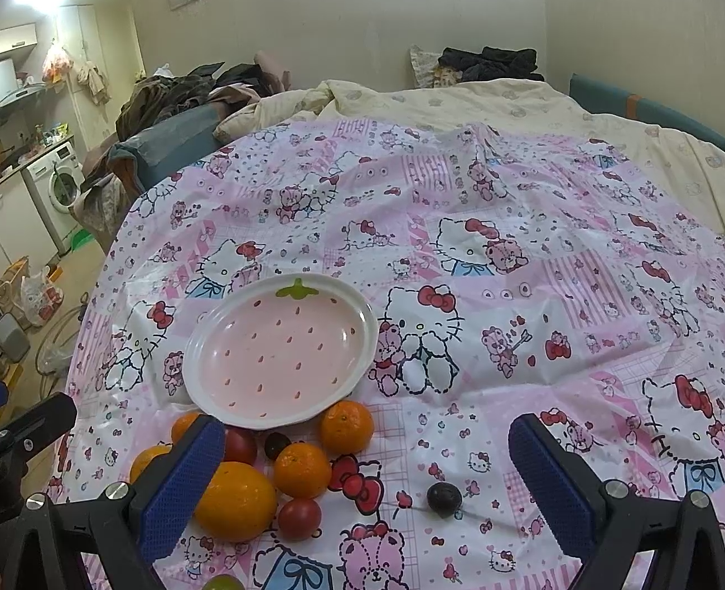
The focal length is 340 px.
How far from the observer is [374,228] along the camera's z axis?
48.9 centimetres

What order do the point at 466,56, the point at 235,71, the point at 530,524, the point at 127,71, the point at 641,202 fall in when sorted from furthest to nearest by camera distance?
the point at 127,71
the point at 466,56
the point at 235,71
the point at 641,202
the point at 530,524

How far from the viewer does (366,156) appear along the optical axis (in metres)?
0.699

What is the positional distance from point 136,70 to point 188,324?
3815 millimetres

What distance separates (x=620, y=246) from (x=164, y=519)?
546mm

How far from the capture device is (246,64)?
47.94 inches

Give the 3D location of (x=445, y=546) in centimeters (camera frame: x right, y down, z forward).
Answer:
(5.5, 16.3, 17.6)

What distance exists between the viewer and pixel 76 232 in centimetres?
201.4

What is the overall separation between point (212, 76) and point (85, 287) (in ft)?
4.211

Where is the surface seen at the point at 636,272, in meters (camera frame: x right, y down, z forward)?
(0.358, -0.037, 0.346)

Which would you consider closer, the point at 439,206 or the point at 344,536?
the point at 344,536

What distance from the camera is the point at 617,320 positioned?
29.4 cm

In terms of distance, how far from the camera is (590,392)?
253 mm

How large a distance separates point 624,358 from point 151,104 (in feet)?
3.825

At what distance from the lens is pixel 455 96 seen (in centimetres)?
114.7

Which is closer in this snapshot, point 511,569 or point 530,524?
point 511,569

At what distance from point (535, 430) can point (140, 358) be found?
39.5 centimetres

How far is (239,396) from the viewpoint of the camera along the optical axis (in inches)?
11.88

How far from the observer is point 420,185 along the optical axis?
53.5 cm

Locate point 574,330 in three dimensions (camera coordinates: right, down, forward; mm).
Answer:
(216, 32, 302)

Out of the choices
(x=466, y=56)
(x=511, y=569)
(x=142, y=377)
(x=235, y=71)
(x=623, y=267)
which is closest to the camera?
(x=511, y=569)

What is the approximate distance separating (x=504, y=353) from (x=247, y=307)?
0.281m

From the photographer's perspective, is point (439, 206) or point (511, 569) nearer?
point (511, 569)
